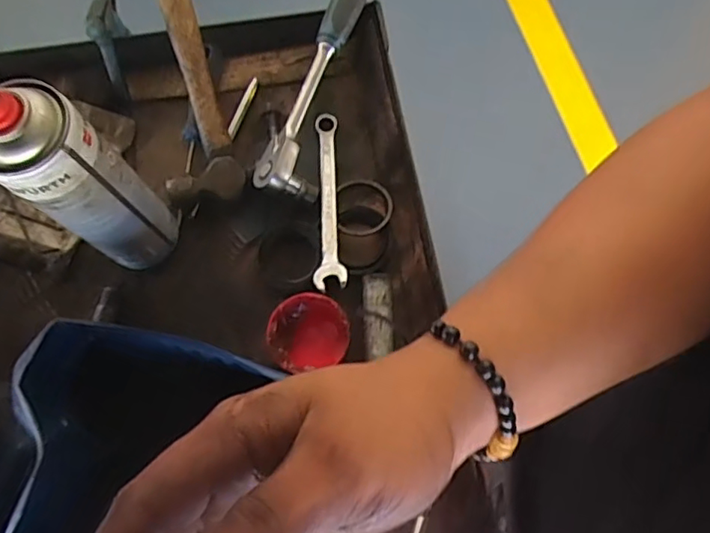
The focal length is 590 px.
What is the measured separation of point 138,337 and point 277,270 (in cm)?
14.4

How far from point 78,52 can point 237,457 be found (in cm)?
49.2

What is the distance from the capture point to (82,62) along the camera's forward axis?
1.791 feet

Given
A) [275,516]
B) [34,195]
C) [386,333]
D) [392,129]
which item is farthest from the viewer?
[392,129]

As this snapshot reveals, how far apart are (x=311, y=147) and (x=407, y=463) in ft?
1.338

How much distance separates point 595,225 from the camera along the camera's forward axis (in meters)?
0.273

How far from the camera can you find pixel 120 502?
17.8 centimetres

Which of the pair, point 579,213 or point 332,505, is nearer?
point 332,505

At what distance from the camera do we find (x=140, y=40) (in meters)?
0.552

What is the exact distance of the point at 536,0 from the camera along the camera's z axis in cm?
152.6

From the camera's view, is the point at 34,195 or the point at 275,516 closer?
the point at 275,516

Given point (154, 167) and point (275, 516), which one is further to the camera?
point (154, 167)

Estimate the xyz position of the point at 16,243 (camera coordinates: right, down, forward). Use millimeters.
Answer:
(-301, -20, 522)

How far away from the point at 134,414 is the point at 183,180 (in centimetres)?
20.0

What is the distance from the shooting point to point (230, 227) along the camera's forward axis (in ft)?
1.755

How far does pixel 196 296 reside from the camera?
0.516 m

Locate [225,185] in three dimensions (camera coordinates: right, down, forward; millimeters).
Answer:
(-114, -72, 517)

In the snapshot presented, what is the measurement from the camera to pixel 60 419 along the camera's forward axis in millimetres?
460

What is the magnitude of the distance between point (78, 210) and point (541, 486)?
0.364 m

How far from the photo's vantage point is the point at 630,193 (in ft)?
0.896

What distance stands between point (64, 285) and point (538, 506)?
1.395 feet

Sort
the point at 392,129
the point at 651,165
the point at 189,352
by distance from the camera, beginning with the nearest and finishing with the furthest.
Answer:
the point at 651,165 → the point at 189,352 → the point at 392,129

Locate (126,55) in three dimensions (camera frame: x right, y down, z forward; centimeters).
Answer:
(-21.4, -19.7, 54.9)
